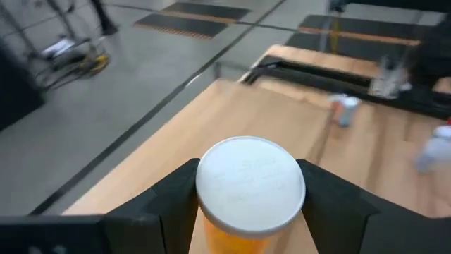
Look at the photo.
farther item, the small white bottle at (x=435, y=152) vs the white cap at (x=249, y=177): the small white bottle
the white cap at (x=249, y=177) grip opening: 4.4 centimeters
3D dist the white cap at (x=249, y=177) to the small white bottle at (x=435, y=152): 42.1 centimeters
